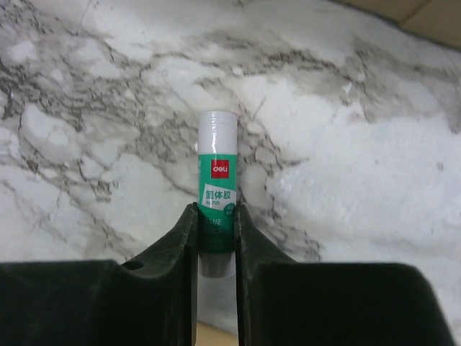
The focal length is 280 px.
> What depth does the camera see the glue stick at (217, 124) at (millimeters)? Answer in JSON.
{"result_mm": 136}
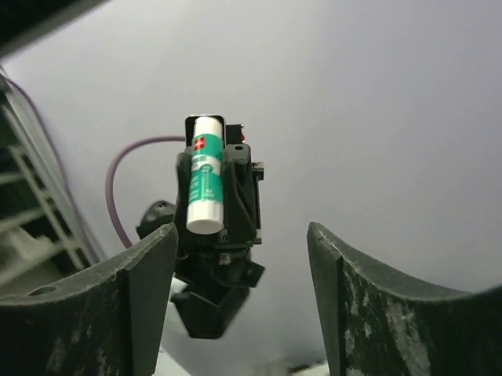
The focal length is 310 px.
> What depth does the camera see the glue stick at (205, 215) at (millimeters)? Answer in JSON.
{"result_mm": 164}
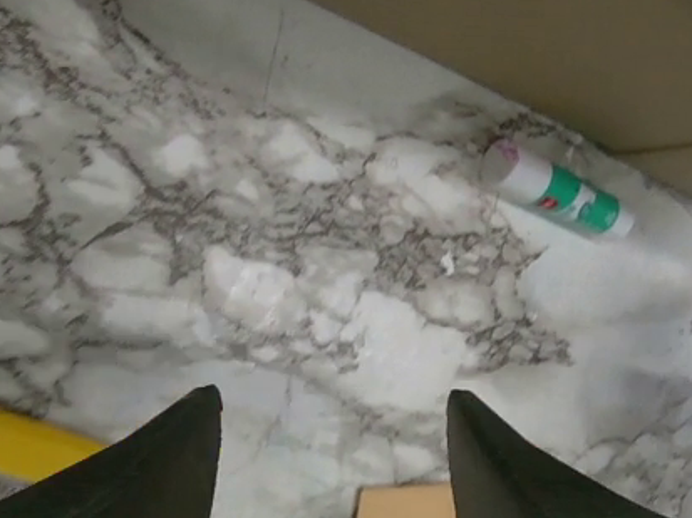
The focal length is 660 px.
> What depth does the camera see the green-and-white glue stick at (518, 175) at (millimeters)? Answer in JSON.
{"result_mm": 254}
